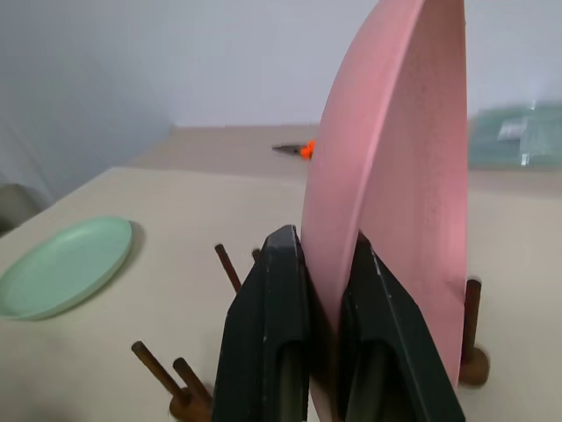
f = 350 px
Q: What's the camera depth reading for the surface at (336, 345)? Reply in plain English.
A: It's 64 mm away.
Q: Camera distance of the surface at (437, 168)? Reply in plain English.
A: It's roughly 187 mm from the lens.
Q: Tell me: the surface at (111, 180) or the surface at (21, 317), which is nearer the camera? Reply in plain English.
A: I'd say the surface at (21, 317).
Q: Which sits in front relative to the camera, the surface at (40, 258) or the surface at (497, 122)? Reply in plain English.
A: The surface at (497, 122) is in front.
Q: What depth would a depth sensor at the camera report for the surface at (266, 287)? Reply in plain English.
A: It's about 64 mm away.
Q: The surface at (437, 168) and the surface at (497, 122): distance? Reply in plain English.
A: I'd say 361 mm.
